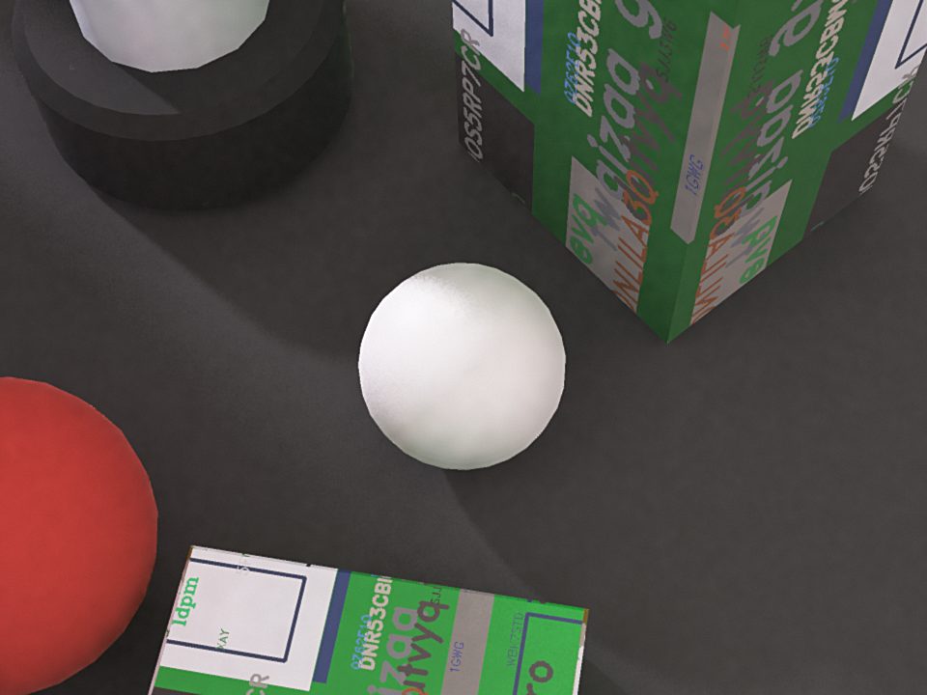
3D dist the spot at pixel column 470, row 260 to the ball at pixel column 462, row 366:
0.064 m
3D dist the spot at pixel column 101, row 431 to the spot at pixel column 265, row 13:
0.111 m
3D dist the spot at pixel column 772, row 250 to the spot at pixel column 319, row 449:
0.112 m
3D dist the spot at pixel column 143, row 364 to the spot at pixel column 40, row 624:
0.085 m
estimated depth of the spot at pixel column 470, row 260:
0.326 m
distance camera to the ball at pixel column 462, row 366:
0.266 m
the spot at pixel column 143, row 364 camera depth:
0.314 m
